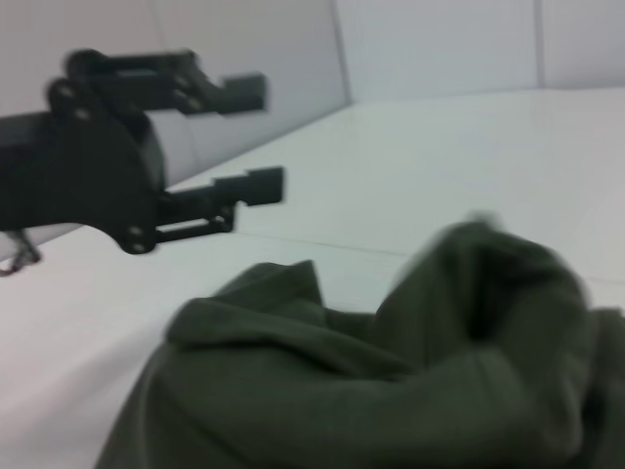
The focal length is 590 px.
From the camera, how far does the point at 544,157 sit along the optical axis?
0.68 meters

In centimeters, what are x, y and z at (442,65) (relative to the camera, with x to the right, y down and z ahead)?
(22.8, -31.2, 108.7)

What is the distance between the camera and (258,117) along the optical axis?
1.10 m

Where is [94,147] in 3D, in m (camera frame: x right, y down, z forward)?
(-0.118, -0.047, 0.314)

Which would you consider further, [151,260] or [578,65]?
[578,65]

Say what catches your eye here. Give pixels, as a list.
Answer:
- shirt [391, 382]

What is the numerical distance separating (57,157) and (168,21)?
0.69 metres

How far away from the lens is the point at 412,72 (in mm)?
1135

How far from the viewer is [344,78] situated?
1.24 meters

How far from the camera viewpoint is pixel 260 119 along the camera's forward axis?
109.9cm

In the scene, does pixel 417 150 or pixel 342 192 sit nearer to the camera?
pixel 342 192

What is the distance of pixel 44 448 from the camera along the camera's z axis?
37.9 cm

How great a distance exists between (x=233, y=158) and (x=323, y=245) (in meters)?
0.52

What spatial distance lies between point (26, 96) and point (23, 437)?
54.4 cm

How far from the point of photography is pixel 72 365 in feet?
1.56

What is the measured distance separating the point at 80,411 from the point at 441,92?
0.90m

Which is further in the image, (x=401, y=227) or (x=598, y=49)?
(x=598, y=49)

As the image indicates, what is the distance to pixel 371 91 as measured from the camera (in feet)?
3.99
